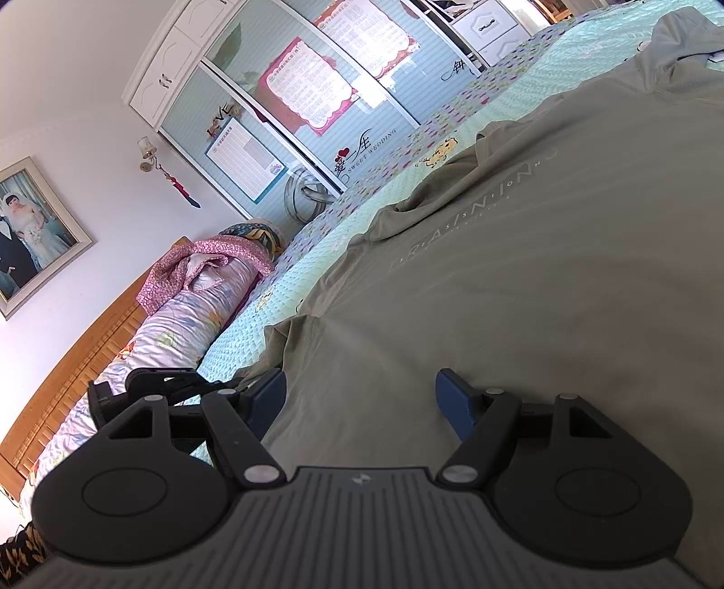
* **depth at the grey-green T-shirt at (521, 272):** 6.1 in.
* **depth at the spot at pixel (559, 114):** 8.6 in.
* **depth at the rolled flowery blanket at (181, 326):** 42.2 in.
